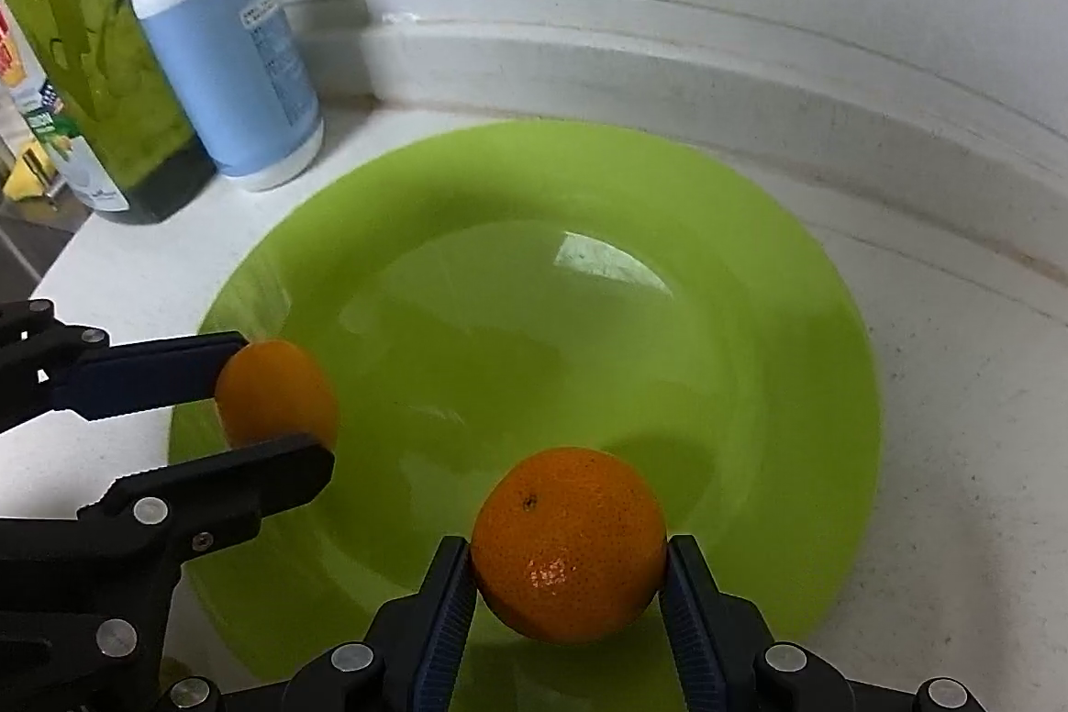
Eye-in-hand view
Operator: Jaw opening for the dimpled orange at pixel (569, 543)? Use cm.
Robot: roughly 3.9 cm
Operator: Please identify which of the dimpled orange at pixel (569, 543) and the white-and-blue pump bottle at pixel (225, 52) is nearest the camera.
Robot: The dimpled orange, by the look of it.
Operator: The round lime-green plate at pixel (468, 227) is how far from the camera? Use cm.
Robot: 20.1 cm.
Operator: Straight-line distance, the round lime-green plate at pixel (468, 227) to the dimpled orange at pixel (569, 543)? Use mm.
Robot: approx 138 mm
